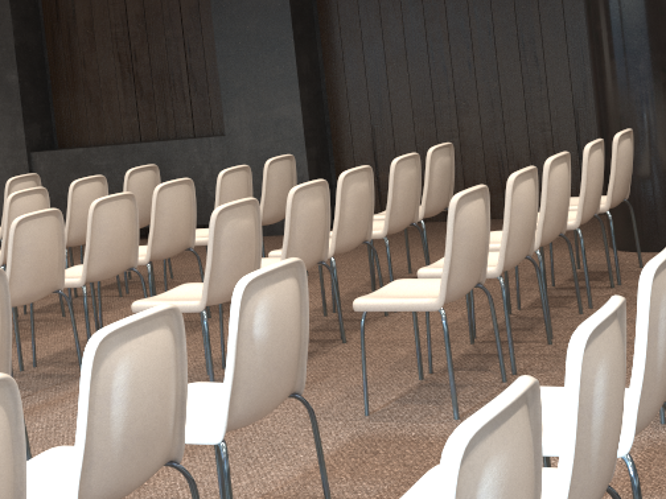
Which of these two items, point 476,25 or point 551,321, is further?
point 476,25

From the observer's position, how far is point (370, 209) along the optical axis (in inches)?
262

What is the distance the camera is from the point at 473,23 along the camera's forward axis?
984cm

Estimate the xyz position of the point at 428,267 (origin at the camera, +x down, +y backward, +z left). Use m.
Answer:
(0.08, -5.50, -0.45)

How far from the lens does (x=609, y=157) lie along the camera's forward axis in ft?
25.6

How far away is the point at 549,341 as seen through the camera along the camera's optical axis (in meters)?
5.70

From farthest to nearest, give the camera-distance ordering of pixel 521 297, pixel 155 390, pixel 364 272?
pixel 364 272 > pixel 521 297 > pixel 155 390

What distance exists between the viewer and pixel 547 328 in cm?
568

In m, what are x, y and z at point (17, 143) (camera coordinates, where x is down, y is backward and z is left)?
(-1.10, -12.04, 3.19)

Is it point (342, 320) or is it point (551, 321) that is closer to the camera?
point (551, 321)

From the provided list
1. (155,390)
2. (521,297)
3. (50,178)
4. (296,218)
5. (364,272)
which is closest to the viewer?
(155,390)

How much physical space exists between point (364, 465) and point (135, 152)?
24.7 ft

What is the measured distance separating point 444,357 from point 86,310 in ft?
6.52

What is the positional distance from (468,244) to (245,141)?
620cm

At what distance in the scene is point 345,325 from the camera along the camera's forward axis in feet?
22.0

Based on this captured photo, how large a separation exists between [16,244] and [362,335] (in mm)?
2004

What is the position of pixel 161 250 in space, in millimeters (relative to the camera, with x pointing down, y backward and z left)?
(-8, -7015, 1003)

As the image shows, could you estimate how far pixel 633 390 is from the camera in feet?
9.27

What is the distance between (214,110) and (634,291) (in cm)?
572

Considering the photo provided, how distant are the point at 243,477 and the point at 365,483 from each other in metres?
0.50

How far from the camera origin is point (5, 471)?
2.57m

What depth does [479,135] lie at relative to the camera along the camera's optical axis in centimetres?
1003

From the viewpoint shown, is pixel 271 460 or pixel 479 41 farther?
pixel 479 41
